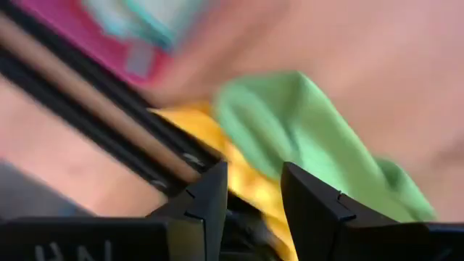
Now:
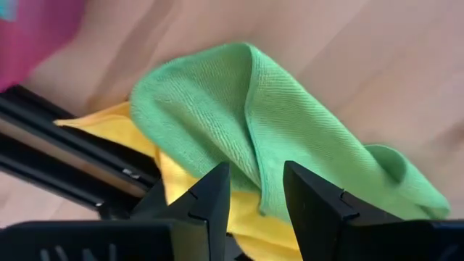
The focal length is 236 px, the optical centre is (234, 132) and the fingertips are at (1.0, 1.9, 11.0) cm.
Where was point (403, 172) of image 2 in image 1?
[399, 180]
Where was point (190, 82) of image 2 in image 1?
[256, 95]
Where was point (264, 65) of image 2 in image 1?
[310, 89]
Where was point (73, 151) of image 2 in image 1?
[151, 132]
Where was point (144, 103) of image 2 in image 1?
[224, 107]
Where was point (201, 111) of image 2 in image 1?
[261, 117]
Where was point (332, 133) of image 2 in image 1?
[350, 145]
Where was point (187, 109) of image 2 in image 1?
[252, 114]
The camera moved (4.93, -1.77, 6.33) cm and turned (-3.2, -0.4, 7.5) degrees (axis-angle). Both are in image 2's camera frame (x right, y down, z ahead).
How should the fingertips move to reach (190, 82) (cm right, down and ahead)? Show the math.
In image 1: (256, 95)
Lens distortion: small
With the camera's turn undone = (256, 95) rotated by (3.2, 0.4, -7.5) degrees = (252, 79)
Shift in x = 252 - 190 = 62 px
Pixels from centre = 252 - 234 = 18 px
Depth = (focal length × move right - pixels from centre × move ahead) / shift = (236 × 4.93 - 18 × 6.33) / 62 = (1163.48 - 113.94) / 62 = 1049.54 / 62 = 16.9 cm
Right of the camera = (x - centre x) × depth / focal length = (190 - 234) × 16.9 / 236 = -3.2 cm
Down from the camera = (y - centre y) × depth / focal length = (82 - 132) × 16.9 / 236 = -3.6 cm
From the fingertips = (right, down, depth) - fingertips = (-3.2, -3.6, 16.9) - (1.0, 1.9, 11.0) = (-4.2, -5.5, 5.9) cm
Between the fingers? no
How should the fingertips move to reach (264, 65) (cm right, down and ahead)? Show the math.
In image 1: (310, 89)
Lens distortion: small
With the camera's turn undone = (310, 89) rotated by (3.2, 0.4, -7.5) degrees = (306, 65)
Shift in x = 306 - 264 = 42 px
Pixels from centre = 306 - 234 = 72 px
Depth = (focal length × move right - pixels from centre × move ahead) / shift = (236 × 4.93 - 72 × 6.33) / 42 = (1163.48 - 455.76) / 42 = 707.72 / 42 = 16.9 cm
Right of the camera = (x - centre x) × depth / focal length = (264 - 234) × 16.9 / 236 = 2.1 cm
Down from the camera = (y - centre y) × depth / focal length = (65 - 132) × 16.9 / 236 = -4.8 cm
From the fingertips = (right, down, depth) - fingertips = (2.1, -4.8, 16.9) - (1.0, 1.9, 11.0) = (1.1, -6.7, 5.9) cm
Between the fingers? no
